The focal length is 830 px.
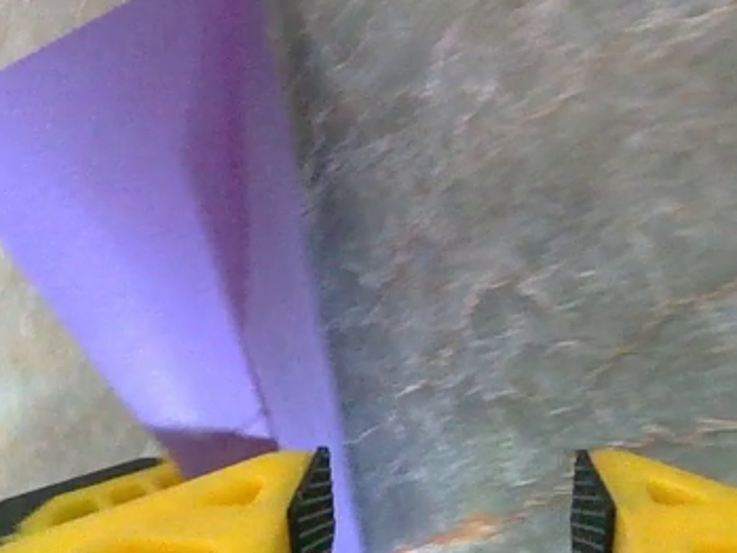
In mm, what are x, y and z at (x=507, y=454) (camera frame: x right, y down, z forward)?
(28, 35, 166)

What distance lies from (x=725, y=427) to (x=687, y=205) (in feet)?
0.114

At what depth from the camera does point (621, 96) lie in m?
0.126

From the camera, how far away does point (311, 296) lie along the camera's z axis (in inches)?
8.26

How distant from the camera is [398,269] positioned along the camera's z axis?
0.595 feet

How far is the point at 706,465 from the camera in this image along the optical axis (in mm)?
129

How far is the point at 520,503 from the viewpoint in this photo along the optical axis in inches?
6.55

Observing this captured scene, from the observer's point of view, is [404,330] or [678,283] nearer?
[678,283]

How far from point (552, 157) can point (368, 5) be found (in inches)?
2.26

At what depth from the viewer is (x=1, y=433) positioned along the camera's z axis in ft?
1.686

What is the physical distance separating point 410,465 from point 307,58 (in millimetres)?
97

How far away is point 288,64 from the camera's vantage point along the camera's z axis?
0.654 feet

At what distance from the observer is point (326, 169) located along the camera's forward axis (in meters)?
0.195

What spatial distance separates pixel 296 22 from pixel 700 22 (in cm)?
10.6

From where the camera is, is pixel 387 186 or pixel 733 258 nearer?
pixel 733 258

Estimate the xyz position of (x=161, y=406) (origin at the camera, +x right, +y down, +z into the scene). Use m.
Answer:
(-0.045, 0.028, 0.191)

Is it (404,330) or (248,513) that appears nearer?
(248,513)
